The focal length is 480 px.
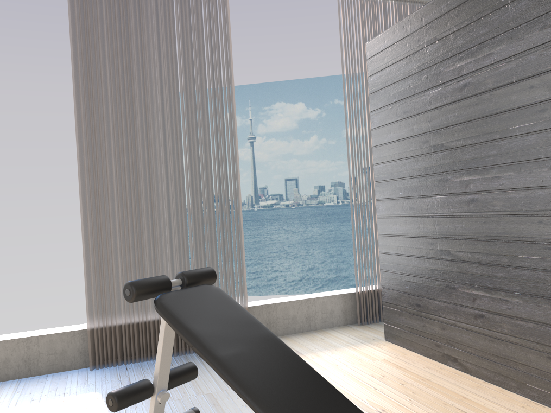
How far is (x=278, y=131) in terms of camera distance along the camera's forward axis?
3313 cm

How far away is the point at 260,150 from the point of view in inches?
1312

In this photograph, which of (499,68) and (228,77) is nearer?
(499,68)

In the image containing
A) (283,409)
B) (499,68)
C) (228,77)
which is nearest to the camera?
(283,409)

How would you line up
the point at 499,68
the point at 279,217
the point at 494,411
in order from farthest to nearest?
the point at 279,217, the point at 499,68, the point at 494,411

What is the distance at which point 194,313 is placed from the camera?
181 centimetres

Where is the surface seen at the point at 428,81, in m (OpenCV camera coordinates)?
(0.91, -0.75, 2.86)

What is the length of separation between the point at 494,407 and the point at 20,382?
2.74 m

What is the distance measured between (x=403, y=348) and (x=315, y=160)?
1174 inches

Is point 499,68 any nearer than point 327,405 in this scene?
No

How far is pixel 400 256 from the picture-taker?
10.6ft

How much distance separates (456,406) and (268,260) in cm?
3113

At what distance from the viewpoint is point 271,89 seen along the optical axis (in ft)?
109

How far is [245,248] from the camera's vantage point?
3350 centimetres

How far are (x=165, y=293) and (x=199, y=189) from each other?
168 cm

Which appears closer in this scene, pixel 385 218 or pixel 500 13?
pixel 500 13

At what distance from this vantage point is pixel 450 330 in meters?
2.80

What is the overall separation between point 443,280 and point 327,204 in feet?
98.0

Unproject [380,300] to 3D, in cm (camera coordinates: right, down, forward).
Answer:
(87, 78, 398)

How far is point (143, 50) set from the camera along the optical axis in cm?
336

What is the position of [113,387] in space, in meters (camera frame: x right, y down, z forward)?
(-0.95, 1.07, 2.83)

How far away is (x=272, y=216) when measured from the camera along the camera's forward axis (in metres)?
33.2
